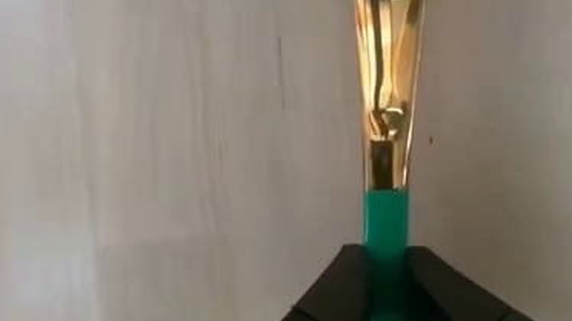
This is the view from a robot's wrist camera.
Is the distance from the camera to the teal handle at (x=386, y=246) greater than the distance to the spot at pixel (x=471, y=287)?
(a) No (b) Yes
b
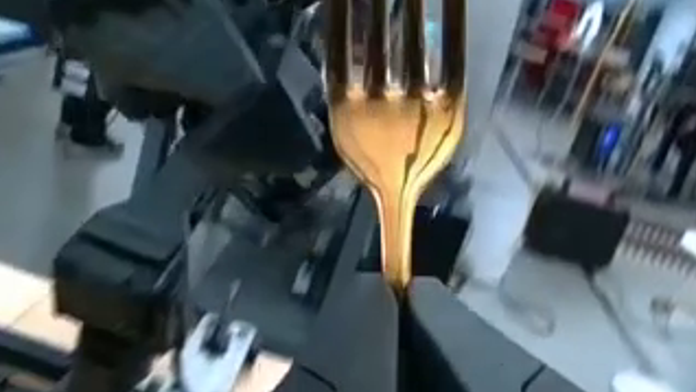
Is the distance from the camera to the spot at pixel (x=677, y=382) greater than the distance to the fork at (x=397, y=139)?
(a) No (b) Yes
b
